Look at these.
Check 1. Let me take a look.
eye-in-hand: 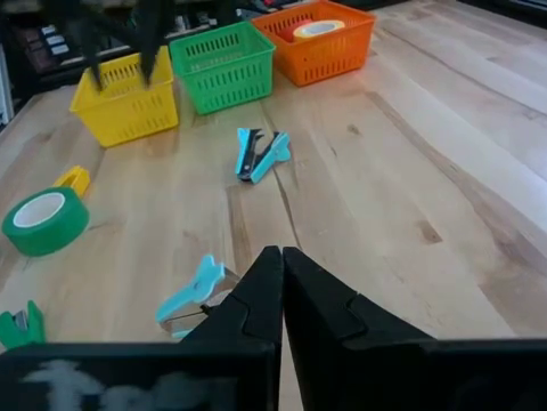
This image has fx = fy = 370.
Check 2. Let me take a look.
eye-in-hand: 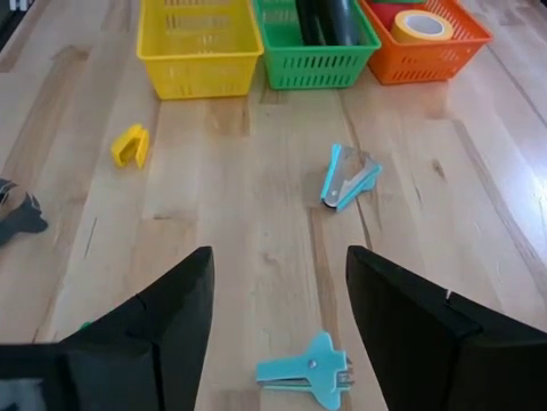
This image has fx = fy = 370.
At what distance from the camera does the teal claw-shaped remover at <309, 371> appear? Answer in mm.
199 millimeters.
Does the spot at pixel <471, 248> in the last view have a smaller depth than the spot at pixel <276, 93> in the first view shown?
Yep.
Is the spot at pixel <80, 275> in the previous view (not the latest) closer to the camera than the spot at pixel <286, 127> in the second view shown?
Yep.
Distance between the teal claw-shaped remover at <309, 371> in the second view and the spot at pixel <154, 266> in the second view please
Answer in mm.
128 millimeters.
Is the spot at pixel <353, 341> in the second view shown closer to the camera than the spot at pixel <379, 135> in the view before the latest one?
Yep.
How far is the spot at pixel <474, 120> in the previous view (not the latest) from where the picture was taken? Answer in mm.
327 millimeters.
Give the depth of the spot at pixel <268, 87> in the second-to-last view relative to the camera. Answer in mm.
424 millimeters.
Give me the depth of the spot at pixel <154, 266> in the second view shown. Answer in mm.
259 millimeters.
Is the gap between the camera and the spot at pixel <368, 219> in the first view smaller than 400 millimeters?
Yep.
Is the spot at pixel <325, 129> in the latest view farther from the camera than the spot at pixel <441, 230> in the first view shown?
Yep.
